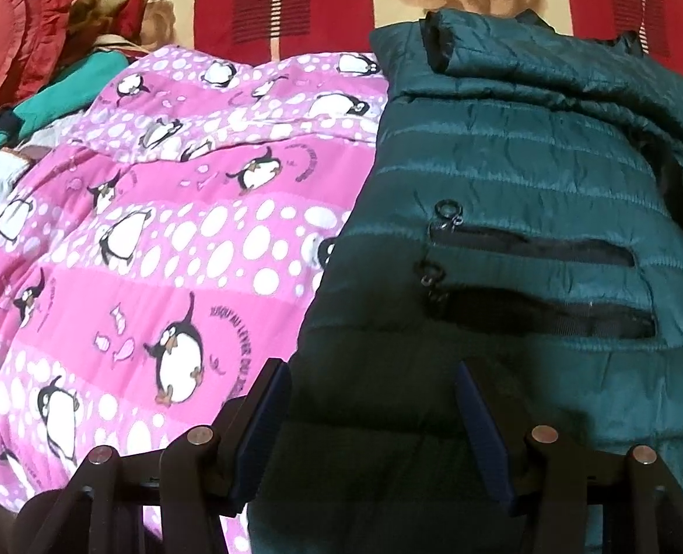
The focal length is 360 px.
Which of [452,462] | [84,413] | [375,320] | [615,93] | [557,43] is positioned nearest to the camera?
[452,462]

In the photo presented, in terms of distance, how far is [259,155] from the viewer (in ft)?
0.87

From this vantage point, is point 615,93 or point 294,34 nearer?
point 615,93

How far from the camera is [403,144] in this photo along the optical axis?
0.684 feet

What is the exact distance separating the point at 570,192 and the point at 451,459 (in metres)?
0.16

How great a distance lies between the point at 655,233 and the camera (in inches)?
5.59

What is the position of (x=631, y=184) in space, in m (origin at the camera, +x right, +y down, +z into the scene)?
(0.186, -0.060, 0.170)

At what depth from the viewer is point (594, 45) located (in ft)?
0.79

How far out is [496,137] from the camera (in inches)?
8.02

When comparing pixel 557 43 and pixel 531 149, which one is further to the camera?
pixel 557 43

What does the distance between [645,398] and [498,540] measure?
7.9cm

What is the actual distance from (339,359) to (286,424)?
32 millimetres

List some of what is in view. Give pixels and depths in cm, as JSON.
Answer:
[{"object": "dark green quilted puffer jacket", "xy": [538, 185], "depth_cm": 17.6}, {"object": "pink penguin blanket", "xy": [153, 243], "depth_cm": 22.1}]

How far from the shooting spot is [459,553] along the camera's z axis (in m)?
0.09

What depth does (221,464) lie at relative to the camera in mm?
70

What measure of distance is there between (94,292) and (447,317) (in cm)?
22.6

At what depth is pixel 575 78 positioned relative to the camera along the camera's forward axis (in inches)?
7.57

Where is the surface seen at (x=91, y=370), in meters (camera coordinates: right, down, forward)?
(-0.156, 0.057, 0.177)
